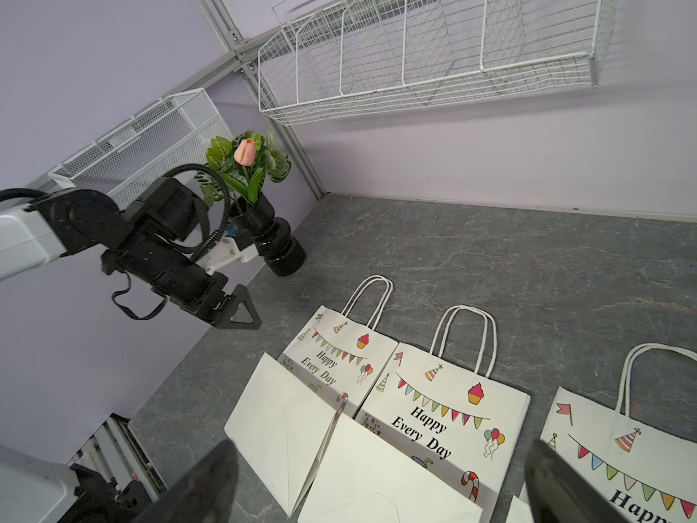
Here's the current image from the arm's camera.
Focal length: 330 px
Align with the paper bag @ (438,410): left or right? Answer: right
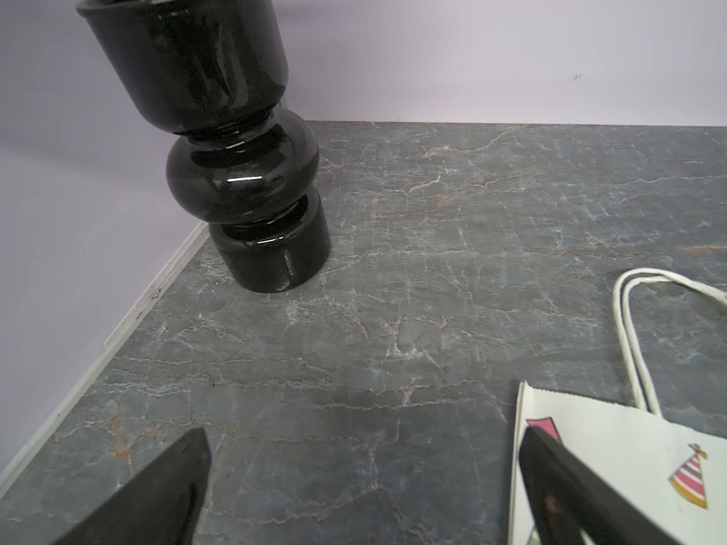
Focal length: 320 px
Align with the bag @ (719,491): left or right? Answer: right
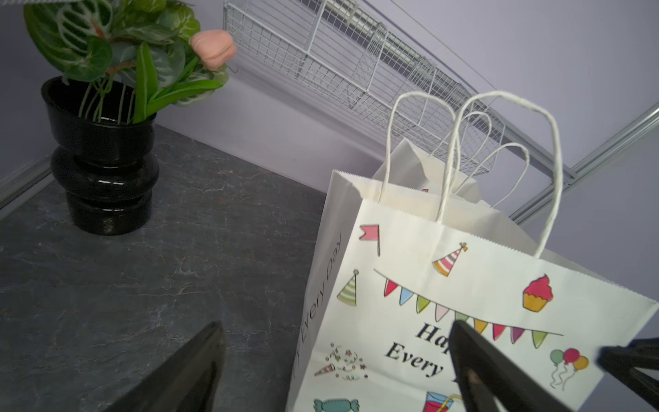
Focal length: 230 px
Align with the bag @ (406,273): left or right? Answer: right
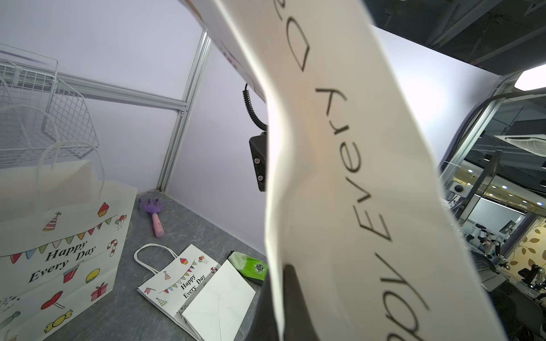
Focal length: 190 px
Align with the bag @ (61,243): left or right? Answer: left
